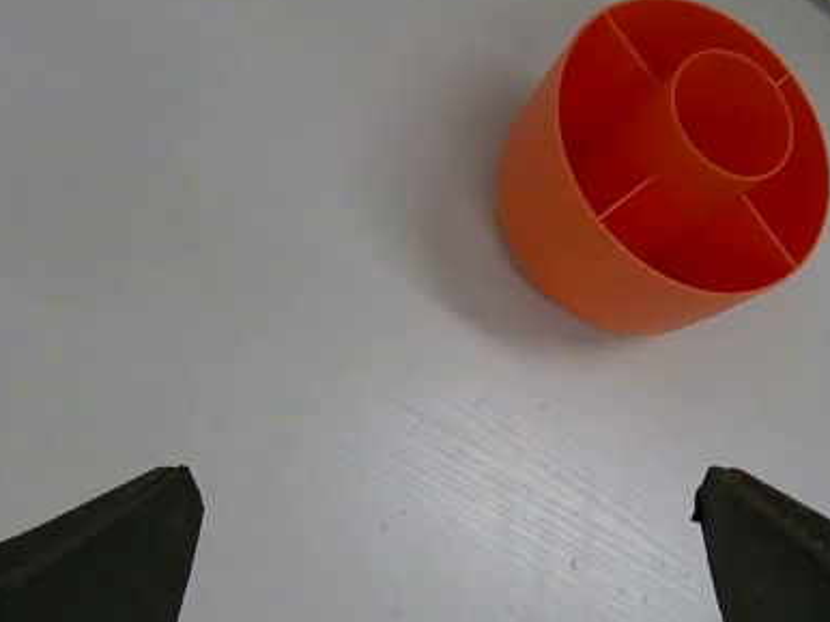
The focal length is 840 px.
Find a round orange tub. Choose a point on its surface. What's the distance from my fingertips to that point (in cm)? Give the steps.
Where the fingertips would meet: at (448, 485), depth ≈ 14.9 cm
Round orange tub: at (663, 166), depth ≈ 36.2 cm
Ahead = object depth - fingertip depth = 36.2 - 14.9 = 21.3 cm
Right of the fingertips ≈ 8.4 cm
Down from the fingertips ≈ -11.4 cm
Distance = sqrt(ahead^2 + right^2 + down^2) = sqrt(21.3^2 + 8.4^2 + (-11.4)^2) = 25.6 cm
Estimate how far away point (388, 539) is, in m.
0.387
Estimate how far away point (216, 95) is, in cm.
40.5
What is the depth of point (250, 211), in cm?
39.8
